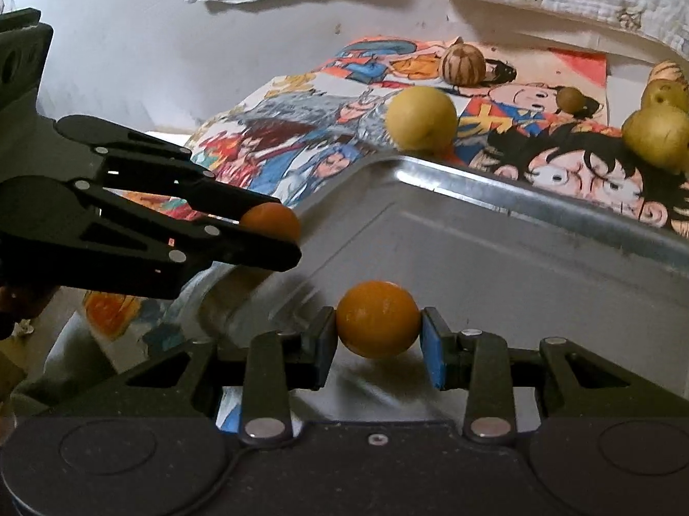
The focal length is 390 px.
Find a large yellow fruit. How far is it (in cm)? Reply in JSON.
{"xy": [421, 116], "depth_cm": 27.7}
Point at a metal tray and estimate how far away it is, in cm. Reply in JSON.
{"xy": [513, 260], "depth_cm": 21.1}
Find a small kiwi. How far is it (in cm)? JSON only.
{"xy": [570, 98], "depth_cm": 32.4}
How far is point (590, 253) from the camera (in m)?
0.204
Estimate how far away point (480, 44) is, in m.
0.472
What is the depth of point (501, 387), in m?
0.069
